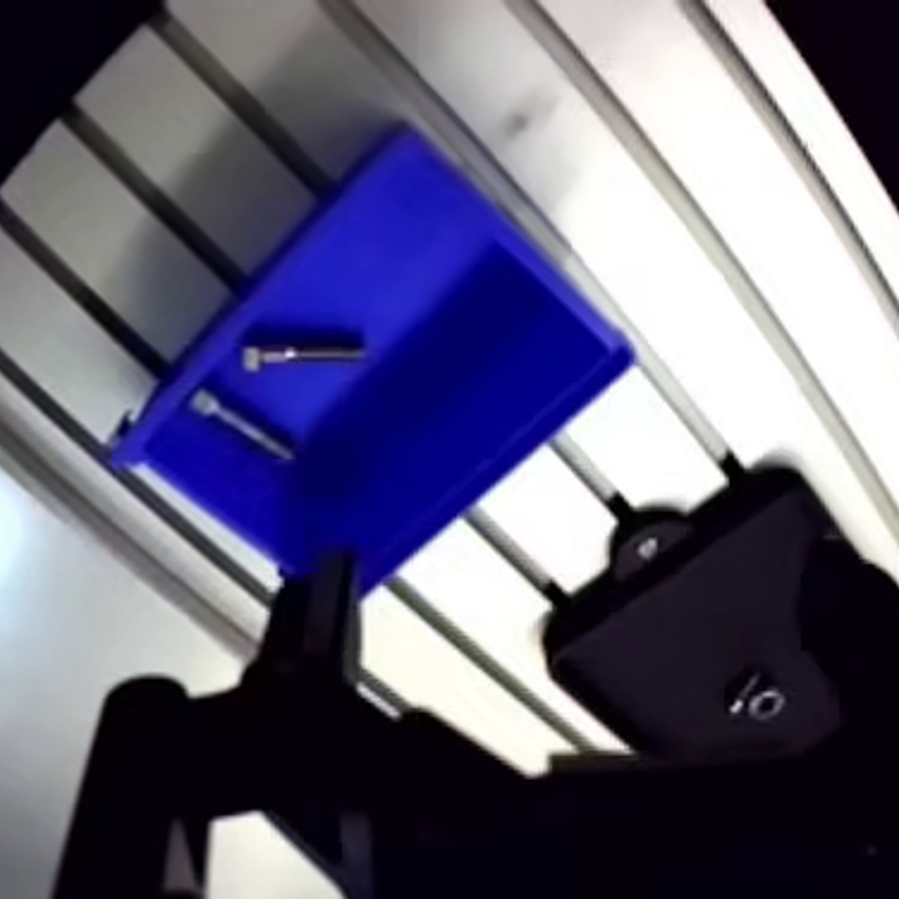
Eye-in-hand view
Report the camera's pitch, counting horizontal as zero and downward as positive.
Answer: 63 degrees
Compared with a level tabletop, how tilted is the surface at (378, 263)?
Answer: 3 degrees
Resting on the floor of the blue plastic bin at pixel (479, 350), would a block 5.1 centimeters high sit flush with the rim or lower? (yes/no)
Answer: Yes
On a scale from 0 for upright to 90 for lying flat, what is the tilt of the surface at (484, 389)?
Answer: 10 degrees
